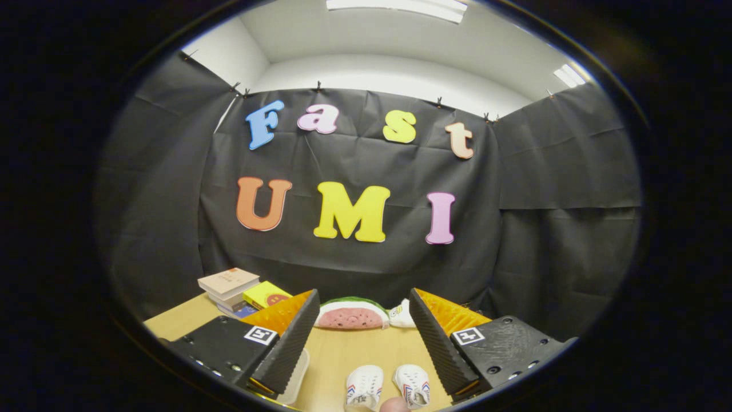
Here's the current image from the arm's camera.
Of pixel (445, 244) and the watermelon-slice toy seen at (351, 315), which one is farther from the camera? pixel (445, 244)
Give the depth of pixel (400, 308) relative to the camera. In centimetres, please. 61.9
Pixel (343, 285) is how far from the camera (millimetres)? 845
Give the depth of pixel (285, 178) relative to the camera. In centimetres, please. 89.6
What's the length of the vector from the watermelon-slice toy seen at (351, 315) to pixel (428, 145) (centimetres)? 104.1
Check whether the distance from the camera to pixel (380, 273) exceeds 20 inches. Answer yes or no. Yes.
